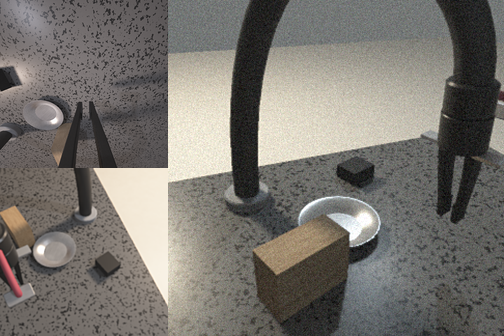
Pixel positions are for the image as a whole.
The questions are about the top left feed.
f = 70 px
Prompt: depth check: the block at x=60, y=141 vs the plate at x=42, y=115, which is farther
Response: plate

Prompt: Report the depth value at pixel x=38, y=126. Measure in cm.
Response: 27.3

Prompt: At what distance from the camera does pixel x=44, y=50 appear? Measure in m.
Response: 0.191

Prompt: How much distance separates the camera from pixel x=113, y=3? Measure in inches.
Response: 6.3

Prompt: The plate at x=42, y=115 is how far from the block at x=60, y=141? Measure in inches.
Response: 4.7

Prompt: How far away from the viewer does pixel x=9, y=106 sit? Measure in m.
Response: 0.255

